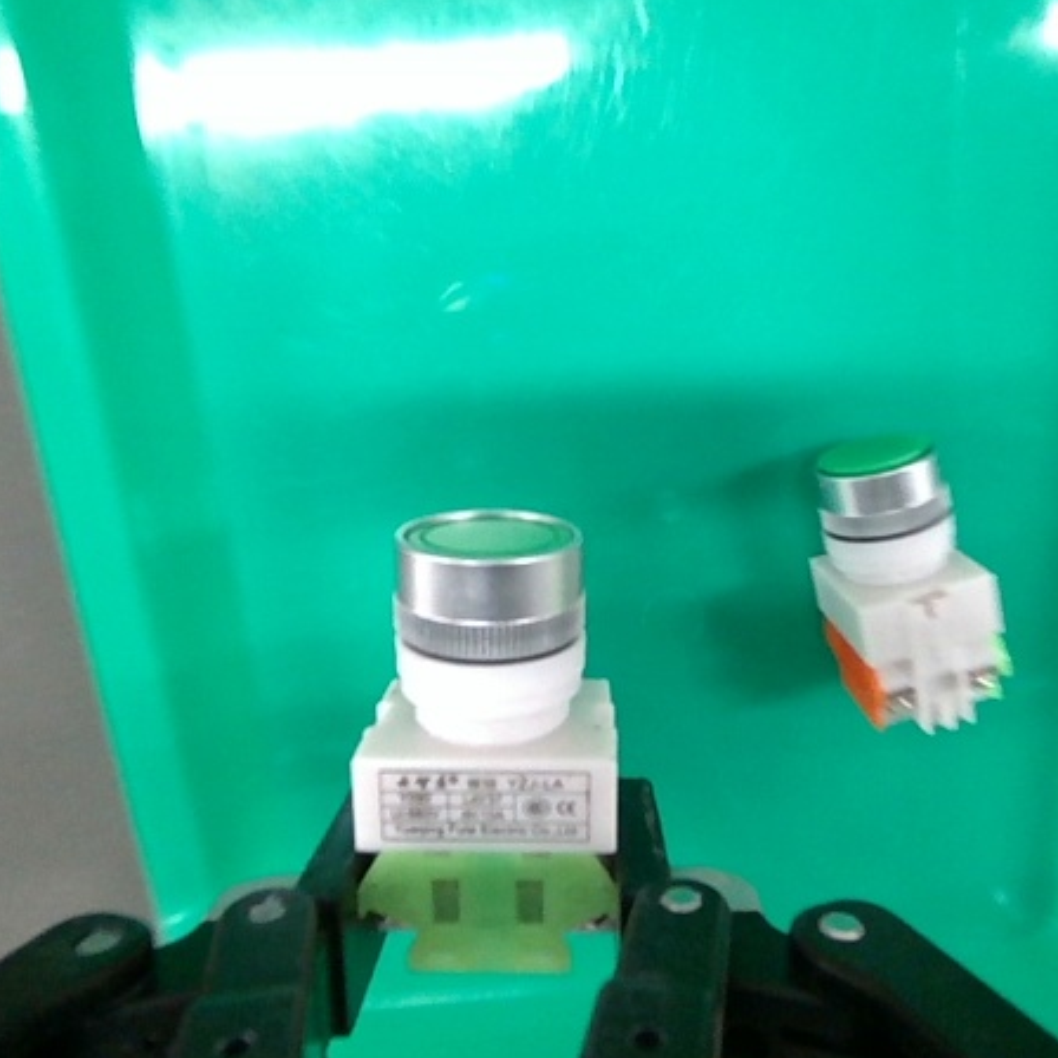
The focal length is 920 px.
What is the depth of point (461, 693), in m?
0.135
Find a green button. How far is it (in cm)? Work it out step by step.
Position in the image: (870, 456)
Edges: (817, 465), (931, 446)
Size in the image = sqrt((931 - 817)^2 + (465 - 446)^2) = 116 px
Physical size ≈ 2.5 cm
Distance = focal length * physical size / size in the image = 920 * 2.5 / 116 = 19.8 cm
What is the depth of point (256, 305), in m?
0.206
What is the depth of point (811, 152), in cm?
20.1
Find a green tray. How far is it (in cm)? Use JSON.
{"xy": [371, 239], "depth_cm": 20.3}
